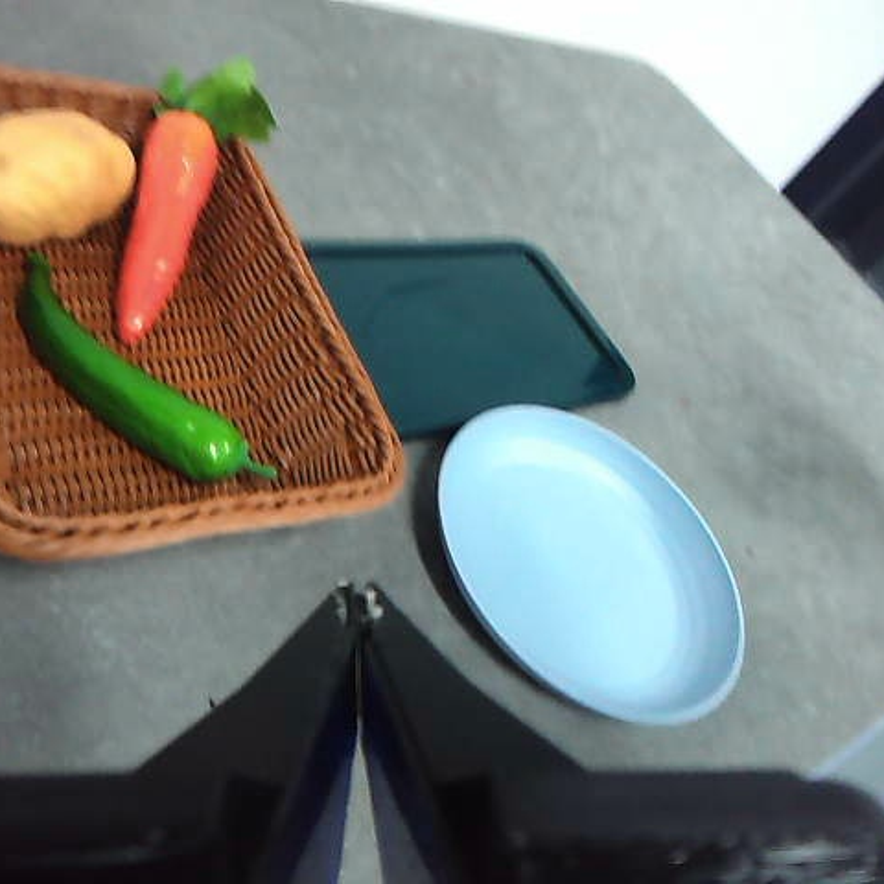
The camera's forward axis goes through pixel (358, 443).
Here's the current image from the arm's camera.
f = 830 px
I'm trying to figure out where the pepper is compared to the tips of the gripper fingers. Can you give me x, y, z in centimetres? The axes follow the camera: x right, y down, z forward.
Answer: (-10.4, -5.0, 24.6)
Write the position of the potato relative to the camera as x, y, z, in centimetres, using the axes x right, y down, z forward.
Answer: (-15.1, -12.9, 40.4)
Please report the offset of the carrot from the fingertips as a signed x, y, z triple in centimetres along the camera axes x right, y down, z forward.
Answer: (-10.2, -14.6, 30.6)
